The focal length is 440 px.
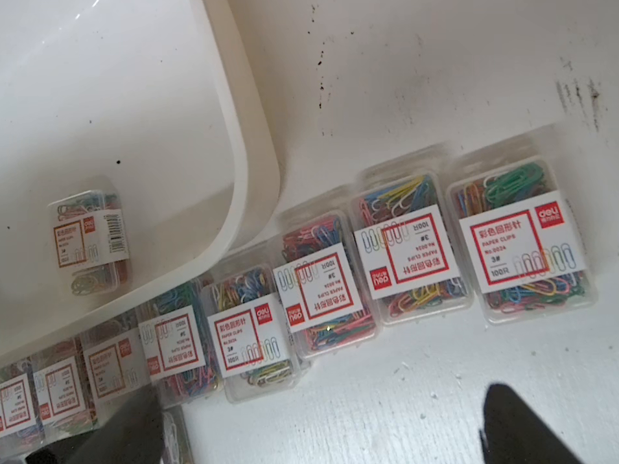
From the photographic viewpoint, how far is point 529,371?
0.765ft

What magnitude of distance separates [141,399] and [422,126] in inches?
7.91

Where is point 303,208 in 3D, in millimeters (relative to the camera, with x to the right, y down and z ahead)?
(-3, -16, 277)

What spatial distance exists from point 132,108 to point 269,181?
148 mm

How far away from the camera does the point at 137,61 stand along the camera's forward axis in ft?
1.061

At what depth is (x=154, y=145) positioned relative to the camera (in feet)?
1.049

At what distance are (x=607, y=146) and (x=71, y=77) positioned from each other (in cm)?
38.2

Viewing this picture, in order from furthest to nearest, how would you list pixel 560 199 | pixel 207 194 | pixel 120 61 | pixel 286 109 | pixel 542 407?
1. pixel 120 61
2. pixel 207 194
3. pixel 286 109
4. pixel 542 407
5. pixel 560 199

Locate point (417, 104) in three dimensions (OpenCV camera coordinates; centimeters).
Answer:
(6.4, -7.0, 24.6)

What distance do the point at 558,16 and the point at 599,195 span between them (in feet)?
0.294

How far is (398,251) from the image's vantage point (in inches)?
9.18

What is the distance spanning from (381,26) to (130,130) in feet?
0.661

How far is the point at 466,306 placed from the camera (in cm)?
22.5

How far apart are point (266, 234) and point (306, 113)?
0.254 ft

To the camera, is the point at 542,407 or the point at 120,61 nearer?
the point at 542,407

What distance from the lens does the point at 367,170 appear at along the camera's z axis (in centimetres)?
25.9

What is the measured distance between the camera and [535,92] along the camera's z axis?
8.73 inches

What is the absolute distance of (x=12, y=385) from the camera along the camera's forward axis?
356 mm

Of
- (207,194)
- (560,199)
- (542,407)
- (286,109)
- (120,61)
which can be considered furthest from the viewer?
(120,61)

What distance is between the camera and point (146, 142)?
12.72 inches

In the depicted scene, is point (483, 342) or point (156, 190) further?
point (156, 190)

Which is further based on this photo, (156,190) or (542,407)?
(156,190)

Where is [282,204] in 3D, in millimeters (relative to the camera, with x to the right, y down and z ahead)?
(-17, -19, 282)
